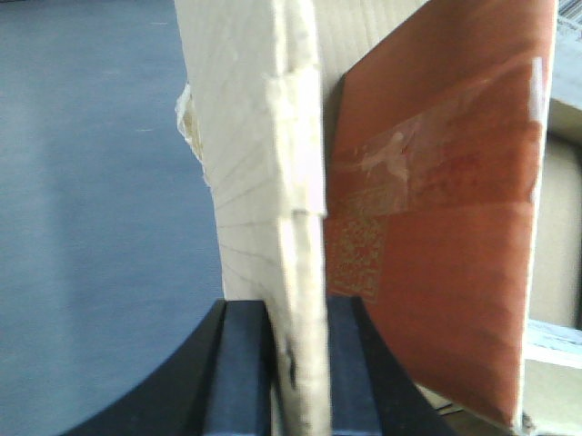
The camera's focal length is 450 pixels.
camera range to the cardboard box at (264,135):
9.0 cm
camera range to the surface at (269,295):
9.5 cm
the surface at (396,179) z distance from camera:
17.7 cm
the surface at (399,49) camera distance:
18.9 cm
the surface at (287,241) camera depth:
8.2 cm
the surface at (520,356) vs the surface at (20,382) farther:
The surface at (20,382)
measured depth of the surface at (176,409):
6.7 cm
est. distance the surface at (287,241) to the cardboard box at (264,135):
2.3 cm
